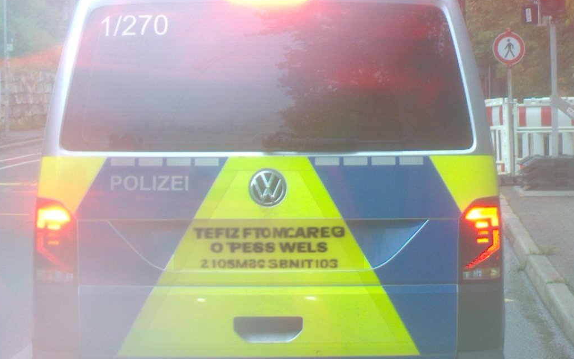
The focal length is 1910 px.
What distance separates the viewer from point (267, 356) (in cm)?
698

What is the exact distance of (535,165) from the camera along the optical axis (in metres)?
22.6

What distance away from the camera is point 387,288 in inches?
276

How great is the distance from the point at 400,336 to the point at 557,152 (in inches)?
695

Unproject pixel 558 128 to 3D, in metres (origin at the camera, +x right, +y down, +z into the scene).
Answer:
(3.44, -0.64, 24.31)

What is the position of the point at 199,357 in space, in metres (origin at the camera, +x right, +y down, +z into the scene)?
(-0.32, 0.64, 7.00)

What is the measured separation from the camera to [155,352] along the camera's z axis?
7.05 m

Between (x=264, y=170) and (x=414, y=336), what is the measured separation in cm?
81

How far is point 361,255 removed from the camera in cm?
701

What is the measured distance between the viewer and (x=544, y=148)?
26.4m

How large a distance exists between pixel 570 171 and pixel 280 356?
1751 cm

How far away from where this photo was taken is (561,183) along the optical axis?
22176 millimetres

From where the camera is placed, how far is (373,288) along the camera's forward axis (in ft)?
23.0

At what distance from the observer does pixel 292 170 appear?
699 cm

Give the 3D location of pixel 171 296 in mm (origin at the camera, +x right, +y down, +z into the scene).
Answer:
(-421, 423, 7002)
